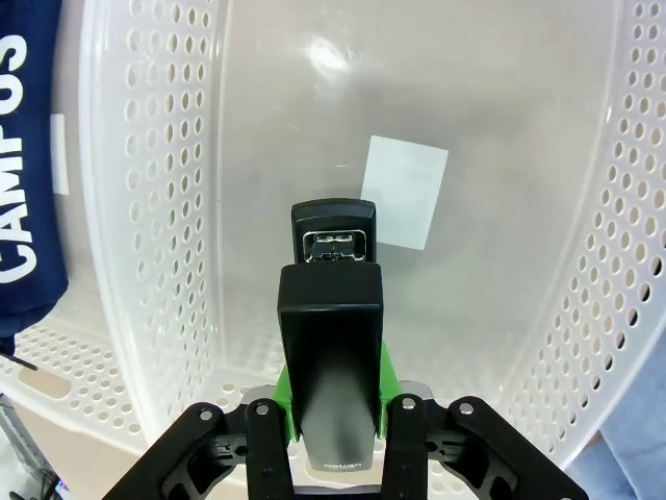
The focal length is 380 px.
From where the picture was taken, the stapler at (333, 344) is about 9.5 centimeters away.
The camera is separated from the flat white paper label at (406, 193) by 17.0 centimeters.
As far as I can tell, the spot at (164, 102) is 12.4 centimeters from the camera.
In this image, the depth of the spot at (553, 165) is roughly 15.4 centimeters.
The camera depth at the spot at (586, 217) is 15.5 centimeters.
The nearer to the camera, of the spot at (393, 322) and the spot at (372, 168), is the spot at (372, 168).
In this image, the depth of the spot at (196, 224) is roughly 17.1 centimeters.
Measured point to point, the flat white paper label at (406, 193) and the stapler at (333, 344) are 9.7 centimeters apart.
